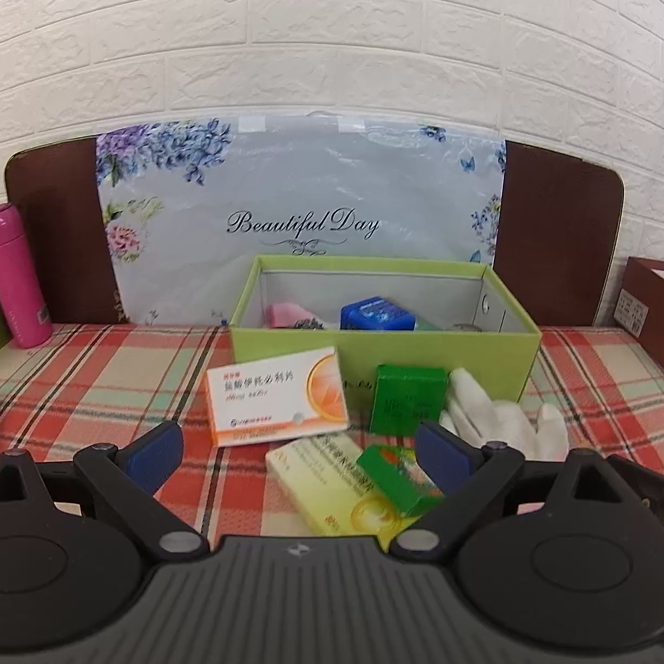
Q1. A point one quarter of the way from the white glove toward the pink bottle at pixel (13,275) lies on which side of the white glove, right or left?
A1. Left.

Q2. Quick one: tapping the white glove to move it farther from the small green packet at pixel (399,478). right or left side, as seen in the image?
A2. Left.

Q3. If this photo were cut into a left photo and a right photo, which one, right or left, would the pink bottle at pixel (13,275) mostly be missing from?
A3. Right.

